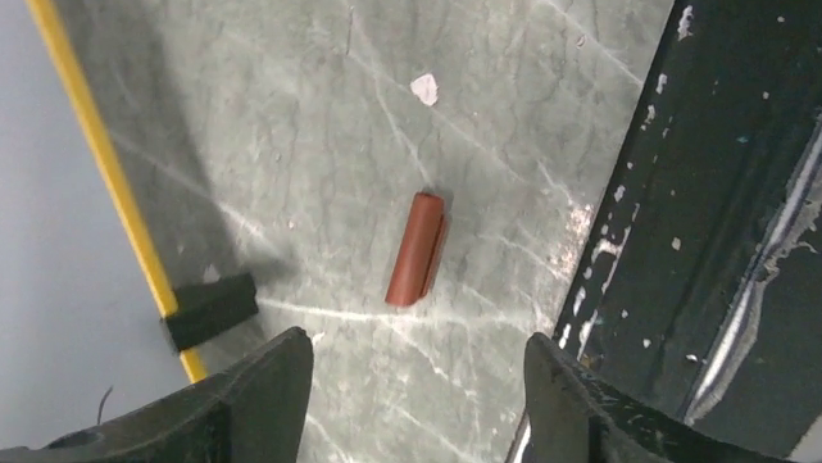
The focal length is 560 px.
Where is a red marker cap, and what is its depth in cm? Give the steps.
Location: (416, 248)
Opposite edges: (404, 306), (436, 195)
Apparent size = √((436 − 404)² + (306 − 195)²) = 116 px
Real size ≈ 4.1 cm
Distance = focal length × real size / apparent size = 560 × 4.1 / 116 = 19.8 cm
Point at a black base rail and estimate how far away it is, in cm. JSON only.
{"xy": [770, 194], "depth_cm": 19.9}
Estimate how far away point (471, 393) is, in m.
0.227
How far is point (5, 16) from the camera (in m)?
0.149
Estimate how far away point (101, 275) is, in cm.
16.8
